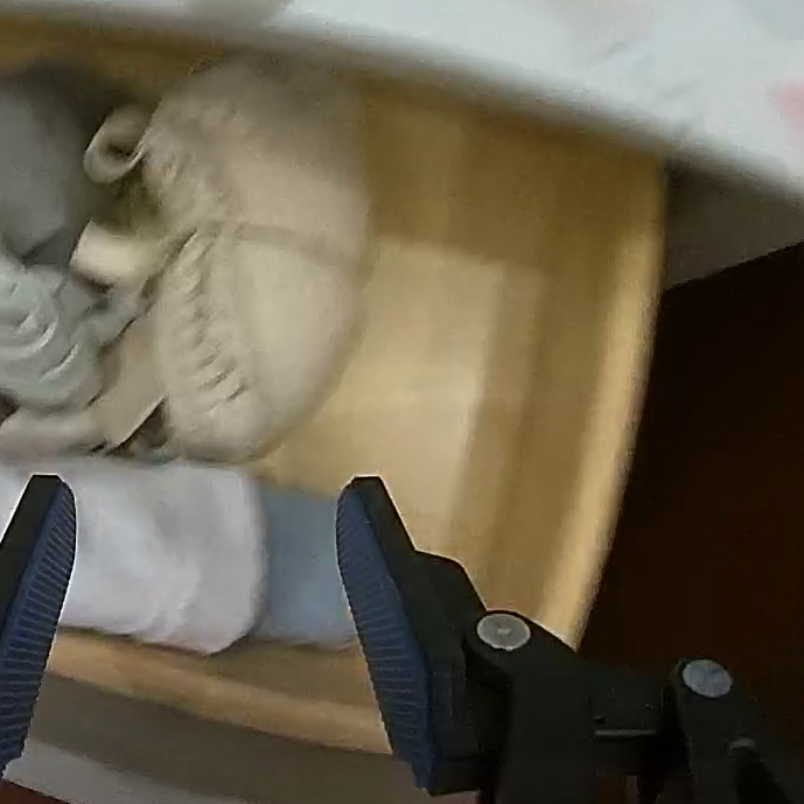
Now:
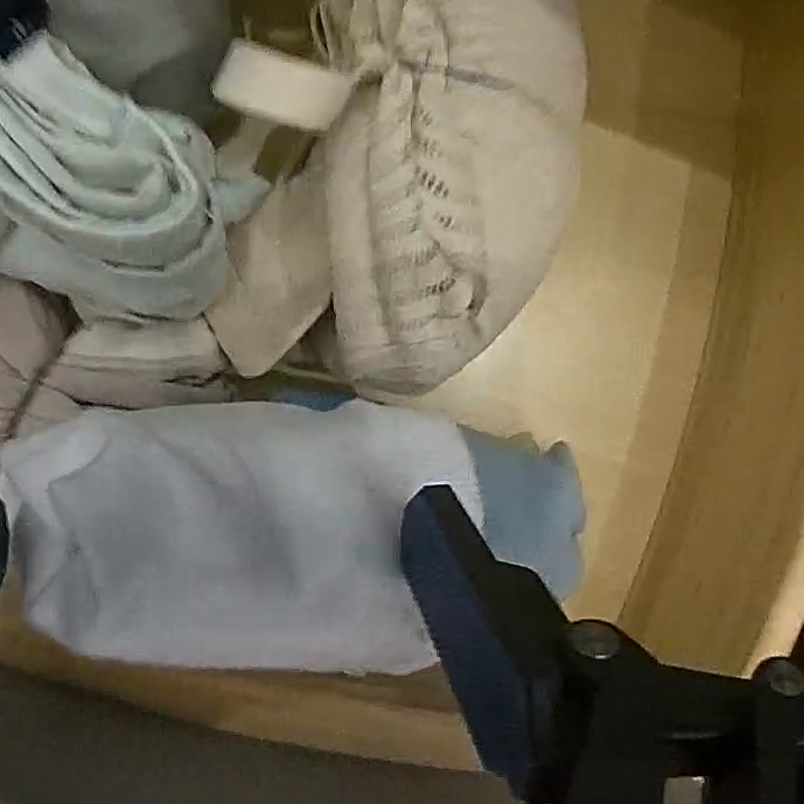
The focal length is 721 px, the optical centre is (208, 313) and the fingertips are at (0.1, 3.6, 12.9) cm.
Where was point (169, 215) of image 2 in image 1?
[39, 343]
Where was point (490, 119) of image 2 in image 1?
[265, 263]
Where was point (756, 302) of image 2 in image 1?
[546, 373]
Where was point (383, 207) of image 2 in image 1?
[187, 329]
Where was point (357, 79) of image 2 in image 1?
[168, 244]
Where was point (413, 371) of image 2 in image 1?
[215, 441]
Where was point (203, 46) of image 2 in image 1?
[73, 223]
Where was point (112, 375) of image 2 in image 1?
[29, 444]
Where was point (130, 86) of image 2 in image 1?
[29, 252]
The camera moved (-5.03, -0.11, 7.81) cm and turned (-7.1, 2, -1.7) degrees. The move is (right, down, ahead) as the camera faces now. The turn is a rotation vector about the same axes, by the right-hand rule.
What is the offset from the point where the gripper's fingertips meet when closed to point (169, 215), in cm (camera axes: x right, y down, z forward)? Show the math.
Same point in image 1: (39, 343)
Lens distortion: small
Without the rotation = (39, 343) rotated by (7.1, -2, 1.7) degrees = (12, 248)
Parallax in x = 12 - 169 = -157 px
Pixels from centre = 12 - 208 = -196 px
Depth = (focal length * move right - pixels from centre * move ahead) / parallax = (721 * (-5.03) - (-196) * 7.81) / (-157) = (-3626.63 - (-1530.76)) / (-157) = -2095.87 / (-157) = 13.3 cm
Right of the camera = (x - centre x) * depth / focal length = (169 - 208) * 13.3 / 721 = -0.7 cm
Down from the camera = (y - centre y) * depth / focal length = (215 - 313) * 13.3 / 721 = -1.8 cm
Offset = (right, down, depth) - fingertips = (-0.7, -1.8, 13.3) - (0.1, 3.6, 12.9) = (-0.8, -5.4, 0.4) cm
Would closing now pinch that exact spot? no
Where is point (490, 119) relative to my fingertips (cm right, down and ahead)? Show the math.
Same point in image 1: (265, 263)
Lens distortion: too large to triangulate
Depth by eye ≈ 14.4 cm
Right of the camera ≈ 6.1 cm
Down from the camera ≈ -4.2 cm
Offset = (right, down, depth) - fingertips = (6.1, -4.2, 14.4) - (0.1, 3.6, 12.9) = (6.0, -7.8, 1.5) cm
Would closing now pinch that exact spot? no
